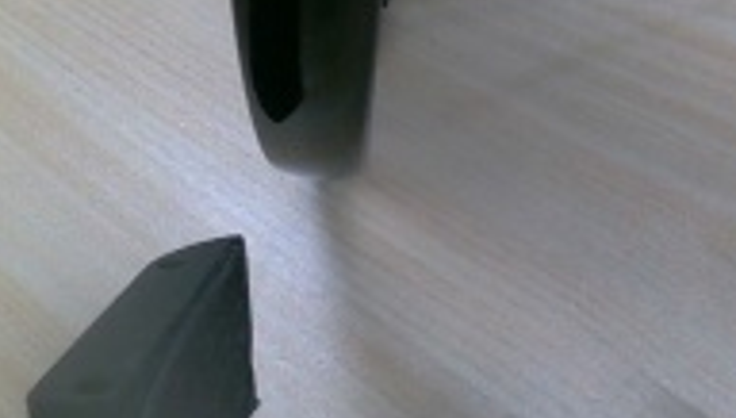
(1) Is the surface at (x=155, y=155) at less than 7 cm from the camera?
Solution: nope
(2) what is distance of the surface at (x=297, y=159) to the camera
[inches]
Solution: About 4.0 in.
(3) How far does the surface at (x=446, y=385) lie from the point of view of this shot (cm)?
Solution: Looks like 12.7 cm.
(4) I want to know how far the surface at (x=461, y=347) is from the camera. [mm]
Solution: 131 mm or so.
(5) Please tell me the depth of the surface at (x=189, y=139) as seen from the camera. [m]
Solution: Roughly 0.160 m.
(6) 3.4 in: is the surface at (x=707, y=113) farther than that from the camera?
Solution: yep
